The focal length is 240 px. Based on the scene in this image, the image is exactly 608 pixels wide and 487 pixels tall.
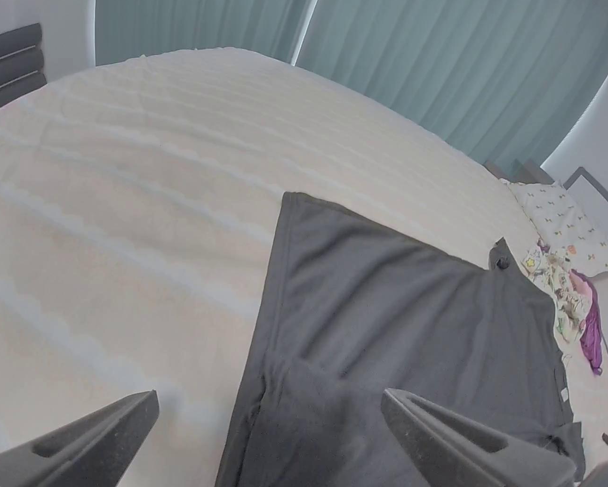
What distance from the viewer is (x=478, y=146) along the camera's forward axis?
4.768 ft

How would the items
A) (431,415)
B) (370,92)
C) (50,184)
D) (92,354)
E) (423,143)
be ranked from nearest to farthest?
(431,415) → (92,354) → (50,184) → (423,143) → (370,92)

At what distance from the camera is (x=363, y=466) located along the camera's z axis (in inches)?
4.61

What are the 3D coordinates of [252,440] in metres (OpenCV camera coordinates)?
(-0.026, 0.109, 0.108)

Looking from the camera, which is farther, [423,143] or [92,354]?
[423,143]

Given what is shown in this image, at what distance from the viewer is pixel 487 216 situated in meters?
0.604

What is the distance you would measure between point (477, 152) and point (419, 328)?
1818 millimetres

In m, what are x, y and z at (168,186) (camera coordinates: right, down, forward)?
(-0.132, -0.060, 0.218)

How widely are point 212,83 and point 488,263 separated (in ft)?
2.220

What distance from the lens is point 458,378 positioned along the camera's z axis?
19.5 cm

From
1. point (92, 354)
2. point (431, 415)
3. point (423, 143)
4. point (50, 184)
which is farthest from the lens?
point (423, 143)

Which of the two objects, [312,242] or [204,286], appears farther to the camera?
[312,242]

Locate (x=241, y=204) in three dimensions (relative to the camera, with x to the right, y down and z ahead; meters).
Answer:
(-0.062, -0.040, 0.239)

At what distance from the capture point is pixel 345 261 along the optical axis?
23.1 centimetres

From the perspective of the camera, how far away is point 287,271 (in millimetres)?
199

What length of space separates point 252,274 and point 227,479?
0.459 ft

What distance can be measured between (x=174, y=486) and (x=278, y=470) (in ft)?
0.192

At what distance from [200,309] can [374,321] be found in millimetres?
141

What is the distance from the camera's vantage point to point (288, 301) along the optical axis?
180 mm

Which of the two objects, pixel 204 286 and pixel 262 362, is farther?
pixel 204 286

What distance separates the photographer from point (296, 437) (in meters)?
0.117

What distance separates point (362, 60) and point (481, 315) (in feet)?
4.983

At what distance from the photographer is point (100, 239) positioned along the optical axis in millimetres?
152
